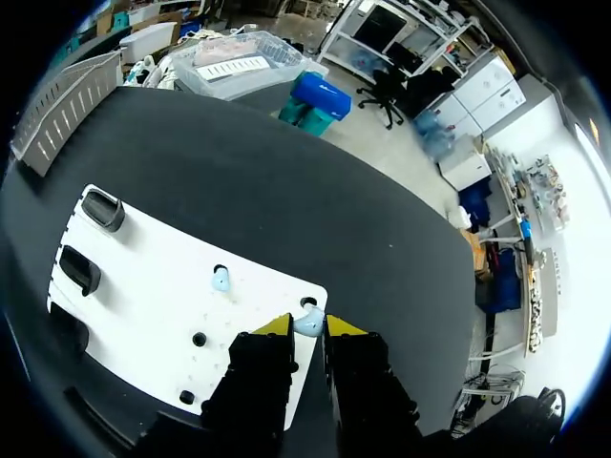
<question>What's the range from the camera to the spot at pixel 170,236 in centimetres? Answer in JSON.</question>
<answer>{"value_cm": 14.6}</answer>
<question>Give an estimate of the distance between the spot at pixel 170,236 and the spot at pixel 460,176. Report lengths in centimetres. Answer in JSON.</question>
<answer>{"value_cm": 273.1}</answer>
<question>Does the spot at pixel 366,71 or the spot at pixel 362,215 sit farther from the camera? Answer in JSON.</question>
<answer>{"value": "spot at pixel 366,71"}</answer>
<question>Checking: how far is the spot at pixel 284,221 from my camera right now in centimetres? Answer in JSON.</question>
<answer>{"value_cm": 20.3}</answer>
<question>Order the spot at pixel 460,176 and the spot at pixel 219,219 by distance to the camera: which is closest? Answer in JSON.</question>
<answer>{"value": "spot at pixel 219,219"}</answer>
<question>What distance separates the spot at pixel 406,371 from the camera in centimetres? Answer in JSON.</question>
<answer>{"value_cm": 20.5}</answer>
